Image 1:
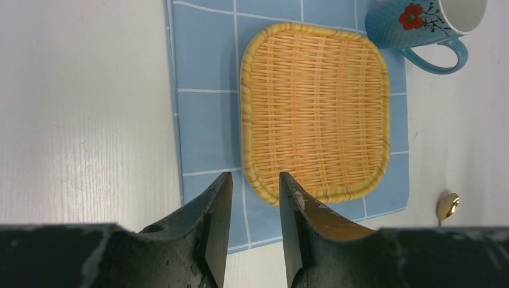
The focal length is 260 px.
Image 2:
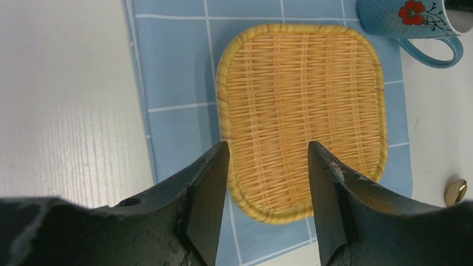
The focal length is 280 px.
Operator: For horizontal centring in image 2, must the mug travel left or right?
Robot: Left
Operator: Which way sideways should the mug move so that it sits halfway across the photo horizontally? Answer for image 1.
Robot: Left
